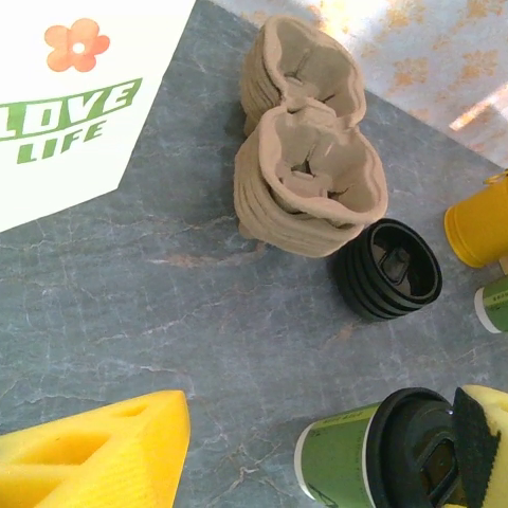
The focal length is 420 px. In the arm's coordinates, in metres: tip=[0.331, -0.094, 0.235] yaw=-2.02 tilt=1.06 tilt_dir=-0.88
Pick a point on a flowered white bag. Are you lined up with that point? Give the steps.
Flowered white bag: pixel (72, 69)
Where the gripper would land if lowered vertically: (105, 442)
Offset right in the picture ~ -0.071 m
Offset up in the picture ~ 0.133 m
Picture right, in the arm's axes = (cos(yaw), sin(yaw)) = (cos(-2.02), sin(-2.02)) = (-0.434, -0.901)
Picture up, in the arm's axes = (-sin(yaw), cos(yaw)) = (0.901, -0.434)
Move = offset right * picture right + offset up * picture up = -0.071 * (-0.434, -0.901) + 0.133 * (0.901, -0.434) = (0.151, 0.006) m
Goal = tip + move = (0.331, -0.094) + (0.151, 0.006) = (0.482, -0.088) m
Distance to move = sqrt(0.151**2 + 0.006**2) = 0.151 m
Lined up (within 0.02 m)? 0.151 >= 0.02, so no
